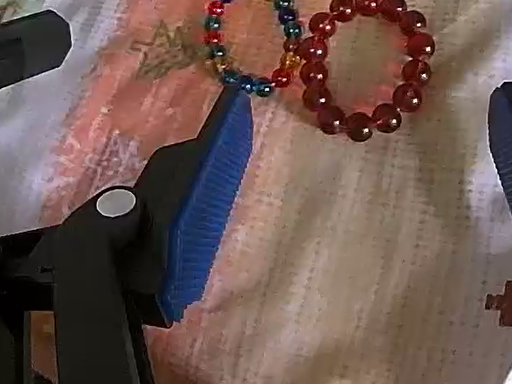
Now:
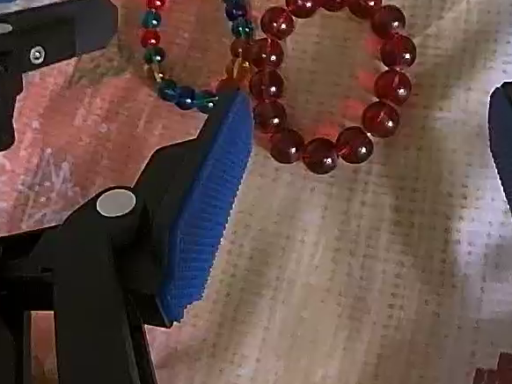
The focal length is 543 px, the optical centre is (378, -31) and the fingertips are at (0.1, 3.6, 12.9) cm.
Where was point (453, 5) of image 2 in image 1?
[464, 11]
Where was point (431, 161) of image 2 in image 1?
[448, 129]
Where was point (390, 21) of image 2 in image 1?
[414, 23]
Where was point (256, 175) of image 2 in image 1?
[303, 146]
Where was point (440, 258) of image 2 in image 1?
[456, 205]
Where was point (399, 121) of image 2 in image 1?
[422, 99]
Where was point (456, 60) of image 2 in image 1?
[466, 52]
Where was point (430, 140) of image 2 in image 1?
[447, 113]
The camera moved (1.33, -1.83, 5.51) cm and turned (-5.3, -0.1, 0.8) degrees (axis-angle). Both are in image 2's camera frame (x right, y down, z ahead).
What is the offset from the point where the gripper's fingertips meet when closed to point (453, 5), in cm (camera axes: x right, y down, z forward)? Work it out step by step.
Same point in image 1: (464, 11)
Lens distortion: small
Without the rotation = (464, 11) rotated by (5.3, 0.1, -0.8) degrees = (465, -41)
Shift in y = -41 − 5 = -46 px
Pixels from centre = -41 − (-31) = -10 px
Depth = (focal length × move down − pixels from centre × move ahead) ÷ shift = (543 × (-1.83) − (-10) × 5.51) ÷ (-46) = (-993.69 − (-55.1)) ÷ (-46) = -938.59 ÷ (-46) = 20.4 cm
Right of the camera = (x − centre x) × depth ÷ focal length = (453 − 378) × 20.4 ÷ 543 = 2.8 cm
Down from the camera = (y − centre y) × depth ÷ focal length = (5 − (-31)) × 20.4 ÷ 543 = 1.4 cm
From the fingertips = (right, down, depth) − fingertips = (2.8, 1.4, 20.4) − (0.1, 3.6, 12.9) = (2.7, -2.2, 7.5) cm
Is that point where the fingertips would close? no
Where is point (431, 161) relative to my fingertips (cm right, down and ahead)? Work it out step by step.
Same point in image 1: (448, 129)
Lens distortion: small
Without the rotation = (448, 129) rotated by (5.3, 0.1, -0.8) degrees = (449, 75)
Shift in y = 75 − 161 = -86 px
Pixels from centre = 75 − (-31) = 106 px
Depth = (focal length × move down − pixels from centre × move ahead) ÷ shift = (543 × (-1.83) − 106 × 5.51) ÷ (-86) = (-993.69 − 584.06) ÷ (-86) = -1577.75 ÷ (-86) = 18.3 cm
Right of the camera ≈ 1.9 cm
Down from the camera ≈ 6.8 cm
From the fingertips = (right, down, depth) − fingertips = (1.9, 6.8, 18.3) − (0.1, 3.6, 12.9) = (1.8, 3.2, 5.4) cm
Is that point where the fingertips would close? no
